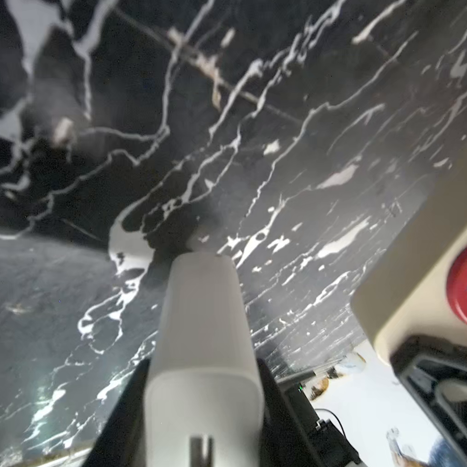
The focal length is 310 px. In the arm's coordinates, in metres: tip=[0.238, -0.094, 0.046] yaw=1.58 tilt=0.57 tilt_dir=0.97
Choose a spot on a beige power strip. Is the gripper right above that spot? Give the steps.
Beige power strip: pixel (441, 227)
Going straight down, the gripper lands at: (155, 271)
Error right in the image: about 0.094 m
Error up in the image: about 0.018 m
Image right, in the arm's axes = (cos(yaw), sin(yaw)) = (cos(1.58), sin(1.58)) = (-0.009, 1.000)
Image up, in the arm's axes = (-sin(yaw), cos(yaw)) = (-1.000, -0.009)
Move = error right * image right + error up * image up = 0.094 * (-0.009, 1.000) + 0.018 * (-1.000, -0.009) = (-0.019, 0.094) m
Target = tip + move = (0.238, -0.094) + (-0.019, 0.094) = (0.219, 0.000) m
Distance to move = sqrt((-0.019)^2 + 0.094^2) = 0.096 m
Lined up (within 0.02 m)? 0.096 >= 0.02, so no
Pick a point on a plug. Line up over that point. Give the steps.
Plug: pixel (202, 360)
Going straight down, the gripper lands at: (155, 271)
Error right in the image: about -0.004 m
Error up in the image: about 0.028 m (measured parallel to the ground, though from here the point appears below the landing spot)
Image right, in the arm's axes = (cos(yaw), sin(yaw)) = (cos(1.58), sin(1.58)) = (-0.009, 1.000)
Image up, in the arm's axes = (-sin(yaw), cos(yaw)) = (-1.000, -0.009)
Move = error right * image right + error up * image up = -0.004 * (-0.009, 1.000) + 0.028 * (-1.000, -0.009) = (-0.028, -0.004) m
Target = tip + move = (0.238, -0.094) + (-0.028, -0.004) = (0.210, -0.098) m
Distance to move = sqrt((-0.028)^2 + (-0.004)^2) = 0.028 m
Lined up before the move (within 0.02 m)? 0.028 >= 0.02, so no
